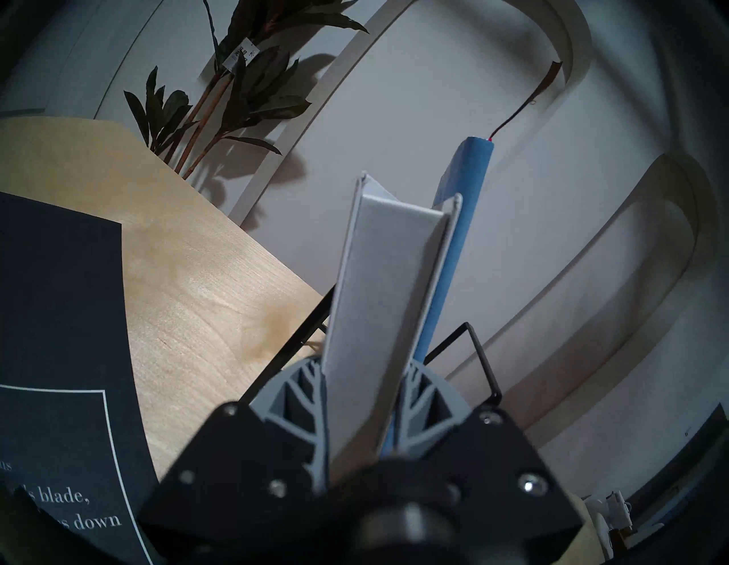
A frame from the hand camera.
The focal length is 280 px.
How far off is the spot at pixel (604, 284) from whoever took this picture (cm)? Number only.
130.4
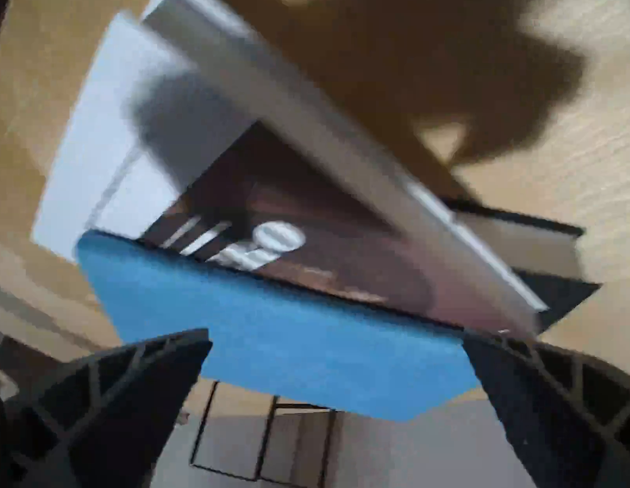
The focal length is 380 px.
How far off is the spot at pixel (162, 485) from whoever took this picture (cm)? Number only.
297.5
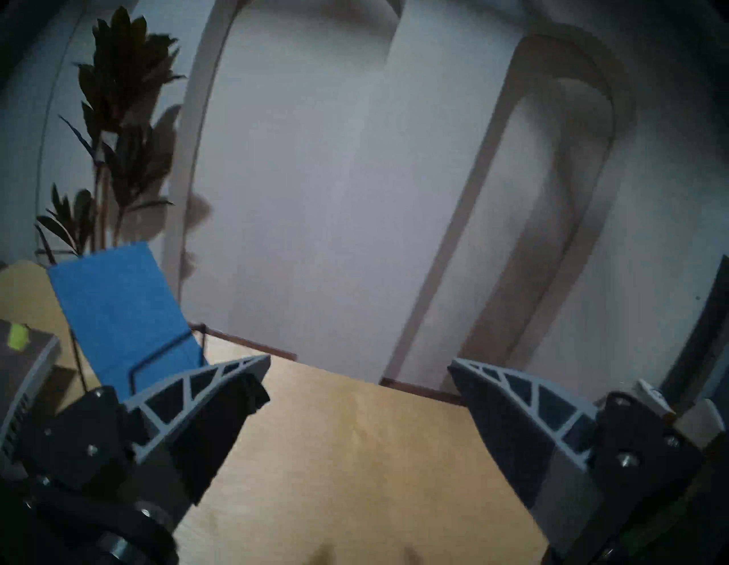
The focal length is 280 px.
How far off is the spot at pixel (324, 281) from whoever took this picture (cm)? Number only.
136.4
